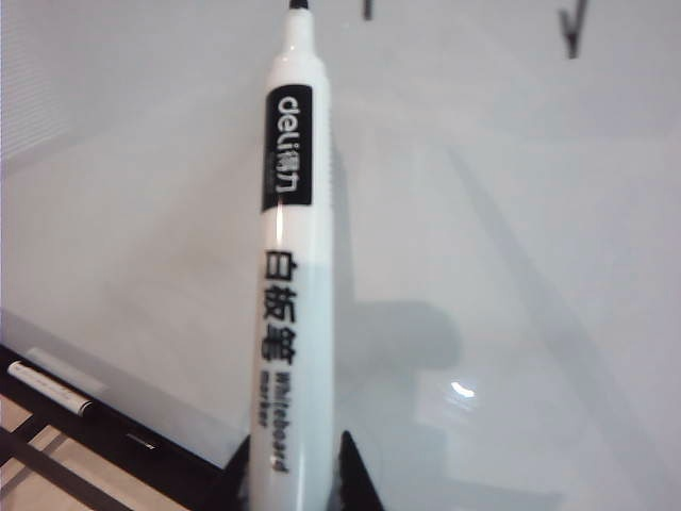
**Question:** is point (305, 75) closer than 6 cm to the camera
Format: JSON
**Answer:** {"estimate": false}

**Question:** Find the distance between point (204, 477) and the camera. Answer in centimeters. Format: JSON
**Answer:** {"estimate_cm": 40.5}

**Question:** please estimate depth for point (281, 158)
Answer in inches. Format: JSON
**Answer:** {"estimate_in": 3.8}

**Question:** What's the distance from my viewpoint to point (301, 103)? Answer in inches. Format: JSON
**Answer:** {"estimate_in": 4.0}

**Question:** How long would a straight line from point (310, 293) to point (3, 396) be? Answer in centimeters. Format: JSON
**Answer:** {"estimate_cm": 52.6}

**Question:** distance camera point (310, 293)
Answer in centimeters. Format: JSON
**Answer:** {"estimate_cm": 9.0}

